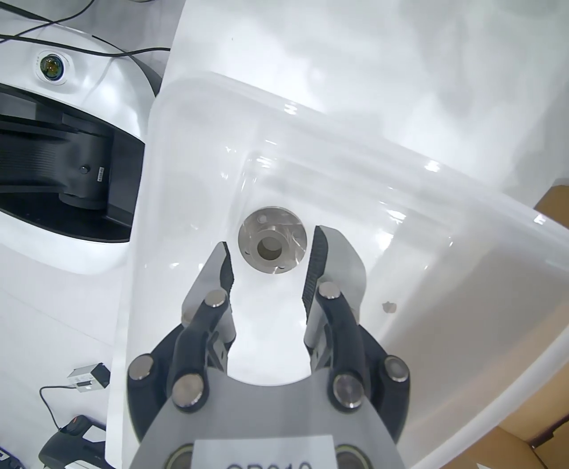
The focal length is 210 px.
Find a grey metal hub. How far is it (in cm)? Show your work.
Location: (273, 241)
Edges: (238, 240), (306, 240)
Span in pixels = 306 - 238 = 68 px
Real span ~ 5.5 cm
Distance from the camera = focal length * real span / span in pixels = 210 * 5.5 / 68 = 17.0 cm
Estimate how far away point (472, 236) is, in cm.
16.2
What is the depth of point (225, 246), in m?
0.118
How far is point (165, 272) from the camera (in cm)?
20.7
